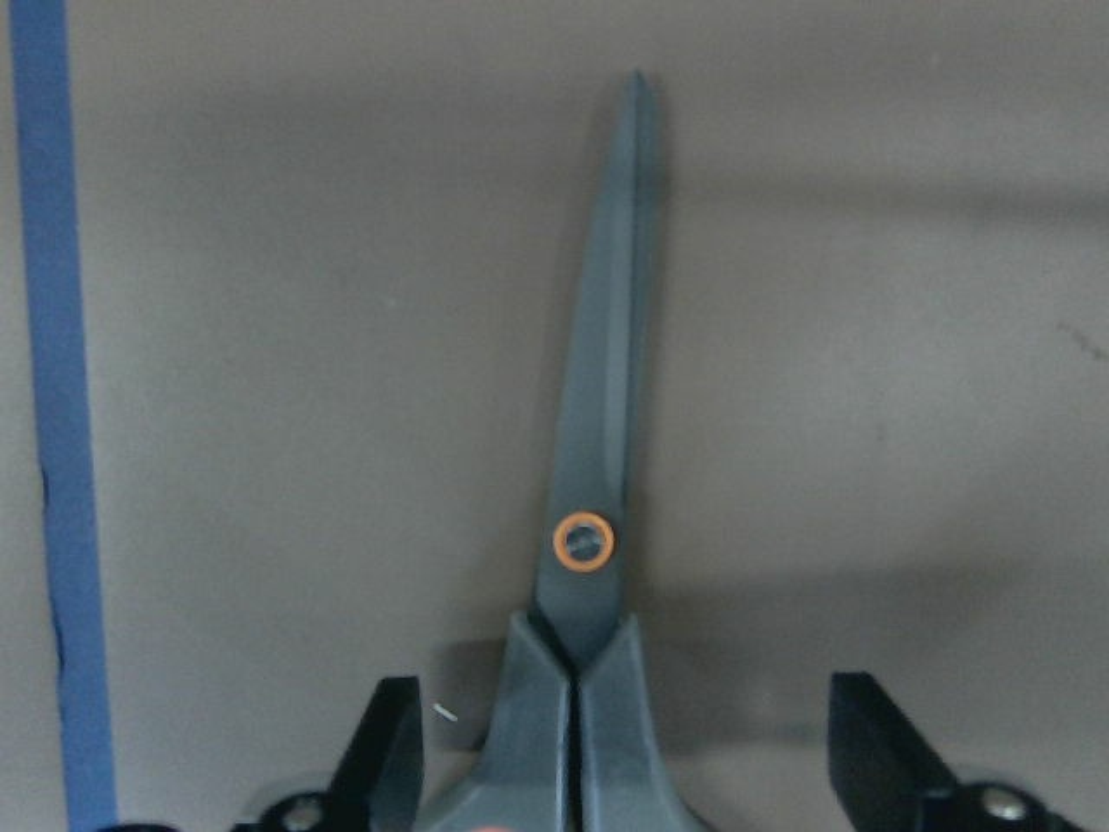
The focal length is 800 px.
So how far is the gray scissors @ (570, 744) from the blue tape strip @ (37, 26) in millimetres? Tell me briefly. Around 161mm.
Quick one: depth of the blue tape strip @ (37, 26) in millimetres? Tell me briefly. Around 141mm.
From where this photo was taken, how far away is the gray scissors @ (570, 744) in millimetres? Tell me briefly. Around 149mm.
